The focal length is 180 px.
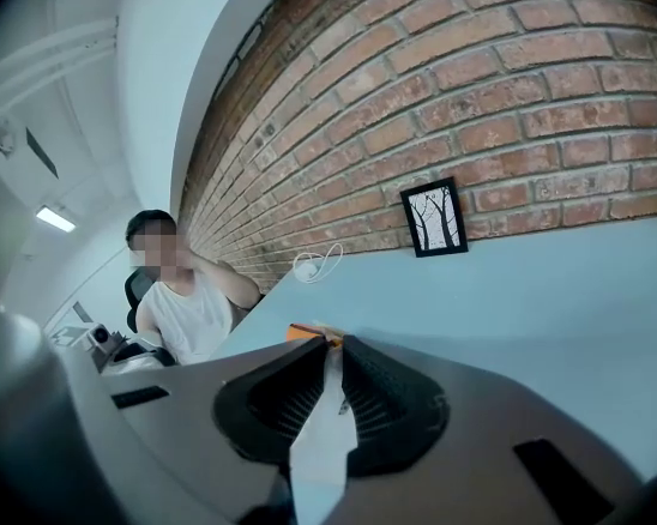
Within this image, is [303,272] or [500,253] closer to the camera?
[500,253]

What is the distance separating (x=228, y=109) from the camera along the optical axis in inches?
17.15

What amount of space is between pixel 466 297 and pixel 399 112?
349mm

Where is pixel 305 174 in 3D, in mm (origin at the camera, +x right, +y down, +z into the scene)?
(-66, -243, 465)

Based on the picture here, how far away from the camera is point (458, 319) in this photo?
23.6 cm

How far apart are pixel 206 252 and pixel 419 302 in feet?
6.67

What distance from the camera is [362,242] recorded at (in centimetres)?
51.5

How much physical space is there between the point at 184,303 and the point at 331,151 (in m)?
0.76

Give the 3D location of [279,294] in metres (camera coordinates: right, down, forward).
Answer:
(-0.161, 0.107, 0.592)

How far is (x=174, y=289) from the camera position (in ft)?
2.01

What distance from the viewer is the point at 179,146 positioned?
52.6cm

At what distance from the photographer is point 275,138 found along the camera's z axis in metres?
0.43

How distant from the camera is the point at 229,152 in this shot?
56.9cm

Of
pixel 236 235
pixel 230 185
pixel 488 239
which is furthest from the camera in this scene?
pixel 236 235

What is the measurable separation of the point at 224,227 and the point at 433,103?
44.83 inches

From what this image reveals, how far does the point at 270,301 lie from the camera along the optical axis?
58.2 cm

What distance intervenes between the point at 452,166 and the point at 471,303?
0.25m

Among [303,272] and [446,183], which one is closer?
[446,183]

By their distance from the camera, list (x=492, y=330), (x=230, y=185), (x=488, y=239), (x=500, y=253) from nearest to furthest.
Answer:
1. (x=492, y=330)
2. (x=500, y=253)
3. (x=488, y=239)
4. (x=230, y=185)

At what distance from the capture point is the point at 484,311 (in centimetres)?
21.8

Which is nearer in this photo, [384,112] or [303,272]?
[384,112]

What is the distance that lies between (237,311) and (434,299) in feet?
2.45

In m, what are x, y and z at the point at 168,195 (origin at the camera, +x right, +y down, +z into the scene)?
(-1.070, -0.424, 0.932)
